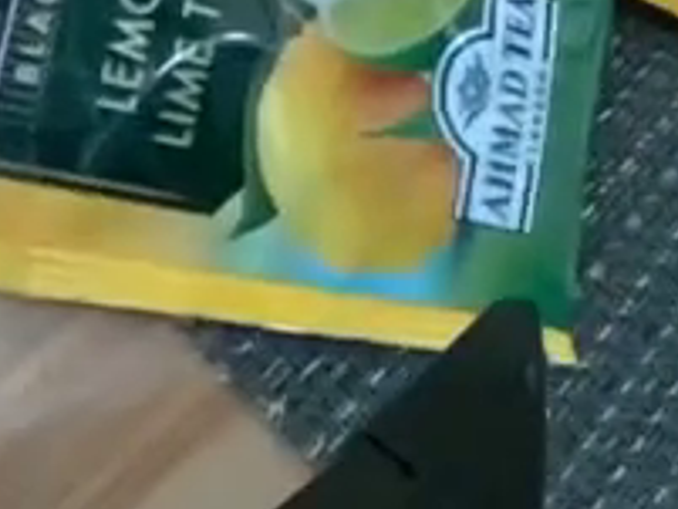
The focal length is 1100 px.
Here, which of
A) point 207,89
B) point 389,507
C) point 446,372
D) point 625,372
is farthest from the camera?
point 625,372

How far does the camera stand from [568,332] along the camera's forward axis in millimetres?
146

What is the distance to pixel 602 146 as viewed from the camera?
0.153 meters

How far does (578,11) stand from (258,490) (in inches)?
2.96

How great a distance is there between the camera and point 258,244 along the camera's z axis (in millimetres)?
127

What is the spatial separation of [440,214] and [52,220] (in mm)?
45

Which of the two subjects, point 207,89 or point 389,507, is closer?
point 389,507

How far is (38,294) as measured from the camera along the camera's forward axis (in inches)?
4.67

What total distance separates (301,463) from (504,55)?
0.057m

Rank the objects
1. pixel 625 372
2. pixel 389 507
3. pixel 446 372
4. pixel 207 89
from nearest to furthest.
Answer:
1. pixel 389 507
2. pixel 446 372
3. pixel 207 89
4. pixel 625 372

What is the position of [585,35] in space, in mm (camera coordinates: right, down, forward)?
(34, -30, 147)

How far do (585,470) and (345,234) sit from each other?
0.156 ft

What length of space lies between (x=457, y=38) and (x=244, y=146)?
3.2cm

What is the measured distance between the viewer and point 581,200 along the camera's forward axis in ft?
0.478

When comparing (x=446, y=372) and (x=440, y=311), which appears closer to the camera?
(x=446, y=372)

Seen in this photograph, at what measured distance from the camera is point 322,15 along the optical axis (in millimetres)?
130

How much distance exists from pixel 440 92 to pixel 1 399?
0.196ft

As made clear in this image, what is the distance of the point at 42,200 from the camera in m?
0.118

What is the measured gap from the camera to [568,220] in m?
0.145

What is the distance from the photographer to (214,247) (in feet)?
0.409

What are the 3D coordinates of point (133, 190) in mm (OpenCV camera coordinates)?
(-21, -7, 122)

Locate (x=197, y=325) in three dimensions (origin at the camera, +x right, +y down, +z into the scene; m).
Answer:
(-0.015, 0.008, 0.127)
